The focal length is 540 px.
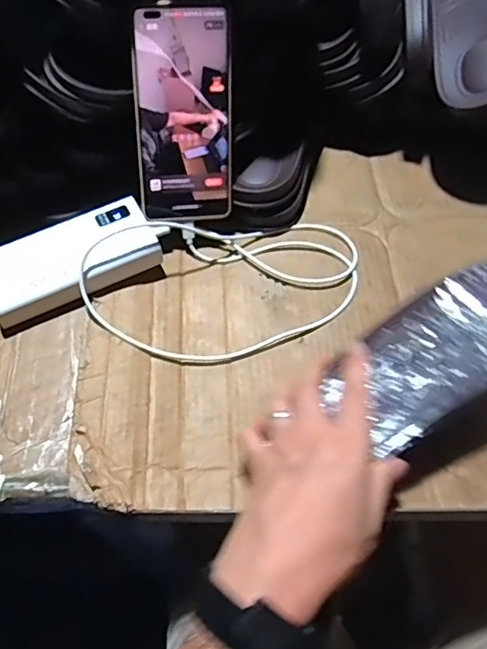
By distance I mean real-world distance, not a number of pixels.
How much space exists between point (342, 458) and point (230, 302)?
190mm

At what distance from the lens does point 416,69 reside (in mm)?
493

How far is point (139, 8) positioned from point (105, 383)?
0.281 m

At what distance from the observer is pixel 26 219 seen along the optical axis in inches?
19.10

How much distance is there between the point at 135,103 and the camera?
422 mm

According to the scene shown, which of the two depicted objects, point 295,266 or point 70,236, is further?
point 295,266

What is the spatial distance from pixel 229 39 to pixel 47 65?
0.141 meters

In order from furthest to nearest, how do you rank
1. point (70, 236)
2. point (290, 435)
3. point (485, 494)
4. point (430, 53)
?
point (430, 53)
point (70, 236)
point (485, 494)
point (290, 435)

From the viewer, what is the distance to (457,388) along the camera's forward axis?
37.2 centimetres

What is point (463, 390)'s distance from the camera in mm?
371

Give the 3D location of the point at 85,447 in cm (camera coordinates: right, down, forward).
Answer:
(-11.4, 8.7, 37.6)

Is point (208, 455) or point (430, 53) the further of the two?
point (430, 53)

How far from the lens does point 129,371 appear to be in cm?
41.2

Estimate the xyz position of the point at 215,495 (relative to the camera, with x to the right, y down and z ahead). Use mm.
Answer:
(-22, 119, 377)

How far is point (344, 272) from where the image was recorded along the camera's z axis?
480 mm

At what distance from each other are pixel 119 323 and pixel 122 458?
110 mm

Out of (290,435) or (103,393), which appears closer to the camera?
(290,435)

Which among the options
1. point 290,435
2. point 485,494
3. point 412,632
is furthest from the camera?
point 412,632

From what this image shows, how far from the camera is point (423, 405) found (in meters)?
0.370

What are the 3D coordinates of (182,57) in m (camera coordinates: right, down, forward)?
(-0.049, -0.207, 0.414)

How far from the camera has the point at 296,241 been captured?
497mm

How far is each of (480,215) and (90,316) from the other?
1.196ft

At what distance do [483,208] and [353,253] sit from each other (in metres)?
0.140
